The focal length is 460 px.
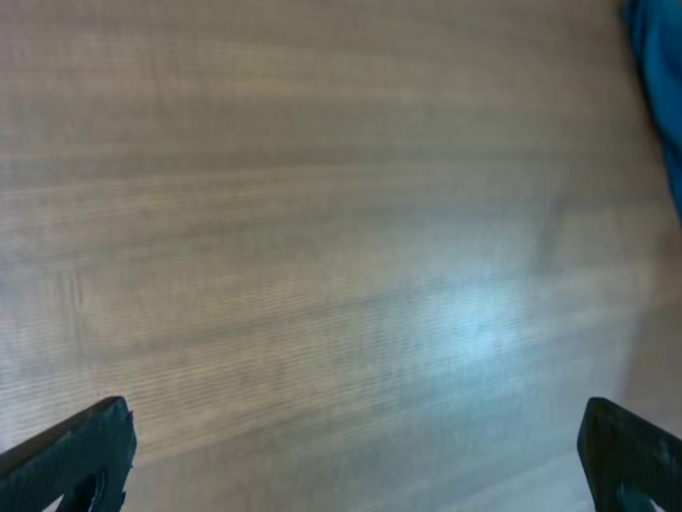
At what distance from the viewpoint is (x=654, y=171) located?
47.6 centimetres

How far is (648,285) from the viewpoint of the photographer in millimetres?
420

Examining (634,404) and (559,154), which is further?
(559,154)

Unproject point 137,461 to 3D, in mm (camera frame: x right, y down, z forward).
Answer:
(-100, 101, 229)

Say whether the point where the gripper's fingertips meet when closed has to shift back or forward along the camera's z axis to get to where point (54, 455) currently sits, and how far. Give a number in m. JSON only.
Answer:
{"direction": "back", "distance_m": 0.022}

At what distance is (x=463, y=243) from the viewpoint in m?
0.35

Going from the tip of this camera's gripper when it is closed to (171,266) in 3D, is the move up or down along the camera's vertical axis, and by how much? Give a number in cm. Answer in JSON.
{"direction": "up", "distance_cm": 2.8}

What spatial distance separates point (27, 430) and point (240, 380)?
3.89 inches

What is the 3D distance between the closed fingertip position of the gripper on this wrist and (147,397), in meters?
0.18

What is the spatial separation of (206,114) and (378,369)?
194 mm

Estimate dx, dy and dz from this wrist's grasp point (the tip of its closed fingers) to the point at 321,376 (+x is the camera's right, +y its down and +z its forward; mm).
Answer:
(-14, 38, 182)

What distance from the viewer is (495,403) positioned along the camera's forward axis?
1.042 feet

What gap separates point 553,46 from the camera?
0.47 metres

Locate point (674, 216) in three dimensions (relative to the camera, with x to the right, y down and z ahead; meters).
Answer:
(0.352, -0.041, 0.468)

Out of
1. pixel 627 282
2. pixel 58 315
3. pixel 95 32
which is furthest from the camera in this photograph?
pixel 627 282

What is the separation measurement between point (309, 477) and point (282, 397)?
1.82 inches

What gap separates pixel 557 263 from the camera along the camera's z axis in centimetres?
38.0

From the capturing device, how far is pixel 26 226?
0.24m

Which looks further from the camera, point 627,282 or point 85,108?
point 627,282

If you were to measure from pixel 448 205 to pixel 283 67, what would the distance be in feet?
0.52

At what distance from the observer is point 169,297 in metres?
0.26

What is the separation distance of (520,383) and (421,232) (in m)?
0.13

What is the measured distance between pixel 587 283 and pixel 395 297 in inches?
7.56

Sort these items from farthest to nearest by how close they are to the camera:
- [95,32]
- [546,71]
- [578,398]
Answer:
[546,71]
[578,398]
[95,32]

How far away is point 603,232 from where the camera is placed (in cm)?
41.4

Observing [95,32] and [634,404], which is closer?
[95,32]

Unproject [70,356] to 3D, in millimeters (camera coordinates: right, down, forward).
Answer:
(-133, 49, 232)
